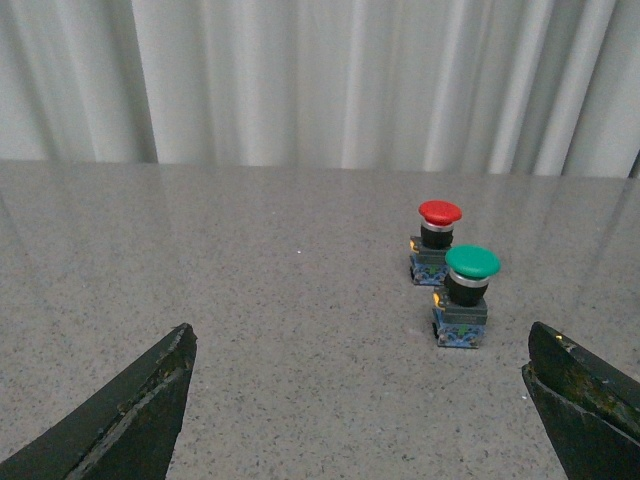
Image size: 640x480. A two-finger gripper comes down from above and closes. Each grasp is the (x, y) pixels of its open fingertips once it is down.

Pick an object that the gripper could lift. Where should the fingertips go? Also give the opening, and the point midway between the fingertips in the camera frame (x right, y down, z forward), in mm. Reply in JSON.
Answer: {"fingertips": [[424, 281], [508, 302]], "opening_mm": 59, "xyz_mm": [105, 33, 288]}

